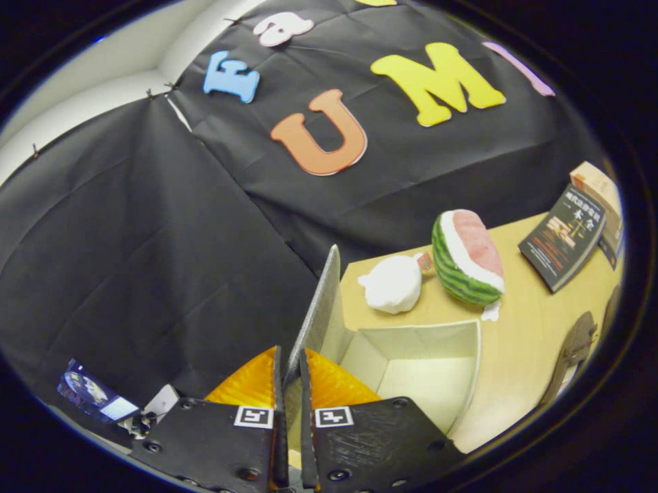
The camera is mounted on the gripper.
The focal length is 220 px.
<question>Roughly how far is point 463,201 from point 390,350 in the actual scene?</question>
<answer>The segment joining point 463,201 and point 390,350 has a length of 22.7 inches.</answer>
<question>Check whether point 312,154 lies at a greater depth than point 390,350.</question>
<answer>yep</answer>
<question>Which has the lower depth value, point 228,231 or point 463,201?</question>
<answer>Between point 463,201 and point 228,231, the nearer to the camera turns out to be point 463,201.</answer>
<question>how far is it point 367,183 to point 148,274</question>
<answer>Measured in 3D, the distance from point 367,183 to point 148,274 is 35.4 inches.</answer>
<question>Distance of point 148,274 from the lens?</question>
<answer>The depth of point 148,274 is 24.4 inches.</answer>
